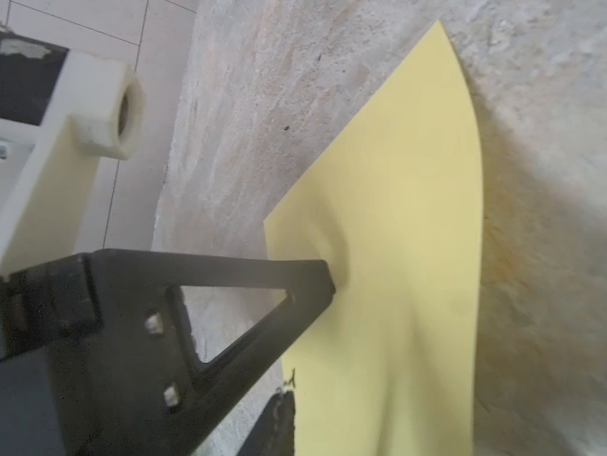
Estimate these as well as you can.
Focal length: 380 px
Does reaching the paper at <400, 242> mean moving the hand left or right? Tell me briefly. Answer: Right!
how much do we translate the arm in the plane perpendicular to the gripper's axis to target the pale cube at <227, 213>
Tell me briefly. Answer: This photo doesn't show any pale cube.
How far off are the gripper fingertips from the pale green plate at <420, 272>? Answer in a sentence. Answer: This image doesn't seem to have a pale green plate in it.
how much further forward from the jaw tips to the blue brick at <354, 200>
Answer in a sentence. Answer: I can't tell, because I don't see any blue brick.
